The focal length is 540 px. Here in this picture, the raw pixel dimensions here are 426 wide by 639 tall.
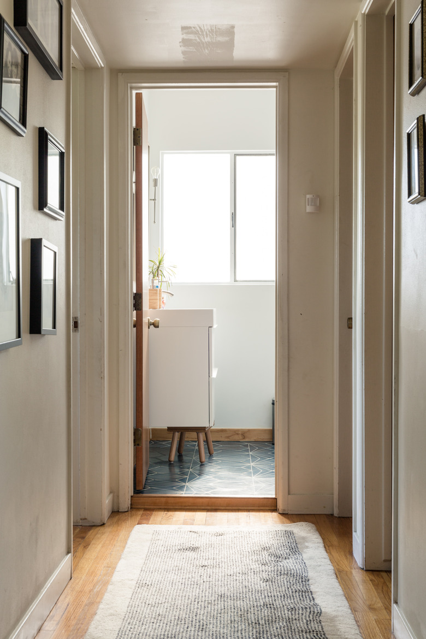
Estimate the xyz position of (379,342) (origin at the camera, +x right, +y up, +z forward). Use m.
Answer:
(0.64, -0.09, 2.09)

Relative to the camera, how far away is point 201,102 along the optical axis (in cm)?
421

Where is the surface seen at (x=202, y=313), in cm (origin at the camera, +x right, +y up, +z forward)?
(-6, 4, 337)

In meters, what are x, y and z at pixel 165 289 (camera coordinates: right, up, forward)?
(-0.37, 0.24, 4.23)

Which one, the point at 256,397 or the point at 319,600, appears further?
the point at 256,397

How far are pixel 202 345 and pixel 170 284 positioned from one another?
3.45 ft

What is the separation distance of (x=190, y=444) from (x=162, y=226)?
1705mm

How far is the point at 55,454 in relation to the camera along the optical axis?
1.84 meters

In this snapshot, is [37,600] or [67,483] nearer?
[37,600]

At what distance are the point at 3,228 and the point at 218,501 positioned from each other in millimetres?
1917

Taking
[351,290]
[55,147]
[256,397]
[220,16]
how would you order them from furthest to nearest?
[256,397], [351,290], [220,16], [55,147]

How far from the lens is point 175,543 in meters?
2.31

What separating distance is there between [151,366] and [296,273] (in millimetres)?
1131

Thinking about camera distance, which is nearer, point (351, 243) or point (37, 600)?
point (37, 600)

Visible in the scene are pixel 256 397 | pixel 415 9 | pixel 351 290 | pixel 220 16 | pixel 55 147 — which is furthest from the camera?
pixel 256 397

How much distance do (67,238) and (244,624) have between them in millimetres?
1429

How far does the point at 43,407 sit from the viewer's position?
1719 millimetres

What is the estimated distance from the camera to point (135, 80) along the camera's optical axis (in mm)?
2684

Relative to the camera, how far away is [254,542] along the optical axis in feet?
7.62

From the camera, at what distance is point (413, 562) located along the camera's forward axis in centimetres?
149

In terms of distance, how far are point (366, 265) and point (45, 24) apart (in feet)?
4.50

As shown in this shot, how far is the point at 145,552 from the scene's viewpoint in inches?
87.1

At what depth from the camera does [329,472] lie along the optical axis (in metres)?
2.70
